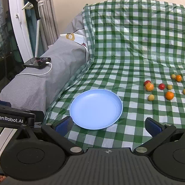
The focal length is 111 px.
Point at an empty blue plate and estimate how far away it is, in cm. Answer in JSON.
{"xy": [74, 110], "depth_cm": 40.3}
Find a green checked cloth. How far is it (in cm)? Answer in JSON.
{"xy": [124, 54], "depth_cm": 68.8}
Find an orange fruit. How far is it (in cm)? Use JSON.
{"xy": [169, 95], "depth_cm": 42.3}
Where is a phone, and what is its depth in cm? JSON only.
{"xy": [37, 62], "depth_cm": 40.4}
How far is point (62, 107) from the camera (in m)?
0.416
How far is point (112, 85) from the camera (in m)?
0.528
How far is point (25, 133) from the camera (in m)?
0.069
